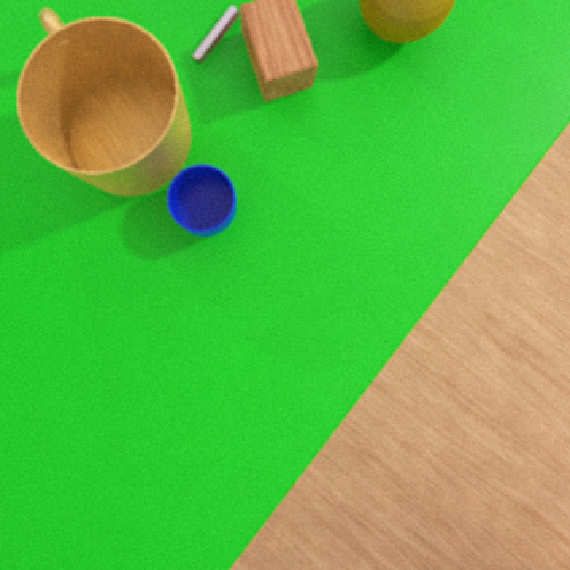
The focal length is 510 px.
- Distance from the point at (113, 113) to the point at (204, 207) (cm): 9
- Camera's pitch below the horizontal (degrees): 87
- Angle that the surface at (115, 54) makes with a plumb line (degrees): 3
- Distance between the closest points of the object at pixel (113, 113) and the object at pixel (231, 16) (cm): 3
